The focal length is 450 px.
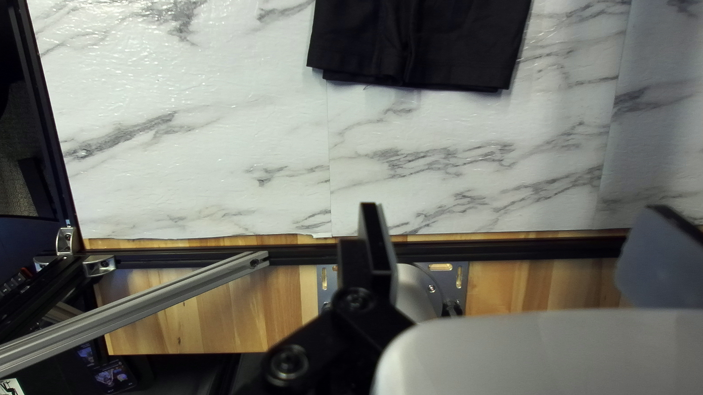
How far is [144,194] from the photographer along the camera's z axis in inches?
20.11

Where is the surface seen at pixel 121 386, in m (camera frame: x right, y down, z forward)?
(-0.513, 0.421, 0.948)

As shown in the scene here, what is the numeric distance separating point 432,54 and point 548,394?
1.452 feet

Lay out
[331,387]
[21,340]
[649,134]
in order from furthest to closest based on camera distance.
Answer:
1. [649,134]
2. [21,340]
3. [331,387]

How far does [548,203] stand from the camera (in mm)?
538

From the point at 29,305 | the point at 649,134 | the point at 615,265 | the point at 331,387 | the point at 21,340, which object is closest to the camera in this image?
the point at 331,387

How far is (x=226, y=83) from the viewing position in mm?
479

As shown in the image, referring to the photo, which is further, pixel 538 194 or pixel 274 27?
pixel 538 194

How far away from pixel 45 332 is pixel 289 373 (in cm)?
39.9

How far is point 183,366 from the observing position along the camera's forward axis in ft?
3.366

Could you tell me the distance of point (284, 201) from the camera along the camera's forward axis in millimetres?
522

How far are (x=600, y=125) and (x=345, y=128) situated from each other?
0.277m

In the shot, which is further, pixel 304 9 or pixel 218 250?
pixel 218 250

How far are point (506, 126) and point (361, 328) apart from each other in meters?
0.456

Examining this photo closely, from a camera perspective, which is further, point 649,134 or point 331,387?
point 649,134

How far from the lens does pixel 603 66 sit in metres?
0.494

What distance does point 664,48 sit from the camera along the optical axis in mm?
492

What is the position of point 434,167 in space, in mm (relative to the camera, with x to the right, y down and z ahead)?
(93, -34, 518)

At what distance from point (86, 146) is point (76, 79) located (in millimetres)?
74

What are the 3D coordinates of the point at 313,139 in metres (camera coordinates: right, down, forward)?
(-0.044, -0.064, 0.502)

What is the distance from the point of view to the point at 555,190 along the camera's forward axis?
53.4 centimetres

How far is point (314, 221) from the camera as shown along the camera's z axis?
1.745 feet

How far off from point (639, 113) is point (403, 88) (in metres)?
0.256
